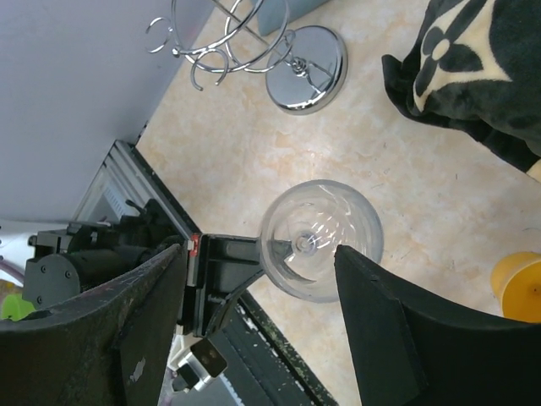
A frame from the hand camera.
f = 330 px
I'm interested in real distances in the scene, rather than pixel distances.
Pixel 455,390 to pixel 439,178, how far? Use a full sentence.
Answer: The actual distance between pixel 455,390 and pixel 439,178 is close to 44.0 centimetres.
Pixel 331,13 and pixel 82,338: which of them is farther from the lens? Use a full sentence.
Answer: Of pixel 331,13 and pixel 82,338, the camera is farther from pixel 331,13.
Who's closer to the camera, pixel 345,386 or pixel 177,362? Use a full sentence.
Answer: Depth-wise, of pixel 345,386 and pixel 177,362, the nearer is pixel 177,362.
